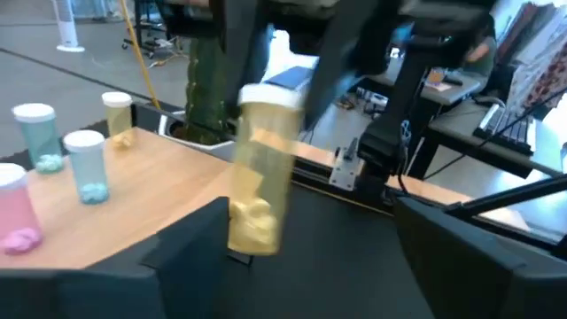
<question>To set a cup down as far from the pink bottle seen at [20, 230] as possible, which side of the image should it go on, right or left?</question>
<answer>Right.</answer>
<question>To make the centring error on the pink bottle seen at [20, 230] worse, should the camera be rotated left or right?</question>
<answer>Right.</answer>
<question>If the camera moved only as far as the yellowish bottle seen at [117, 100] is away, would it still fall short of the pink bottle seen at [20, 230]?</question>
<answer>No.</answer>
